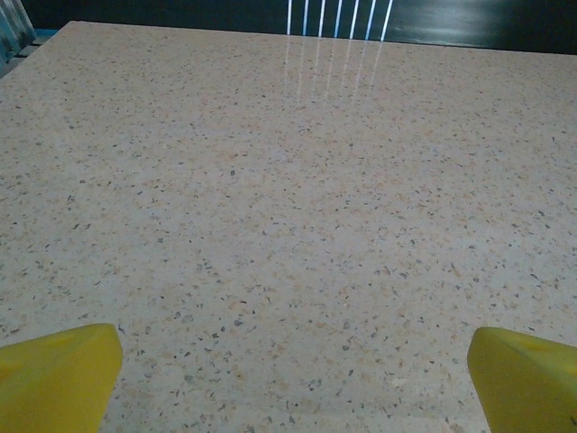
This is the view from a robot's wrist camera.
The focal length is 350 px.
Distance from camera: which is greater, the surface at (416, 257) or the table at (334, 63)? The table at (334, 63) is the more distant one.
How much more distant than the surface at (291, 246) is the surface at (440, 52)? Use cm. The surface at (440, 52) is 19.4 cm farther back.
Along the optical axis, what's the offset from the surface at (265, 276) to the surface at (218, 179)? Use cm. The gap is 4.9 cm.
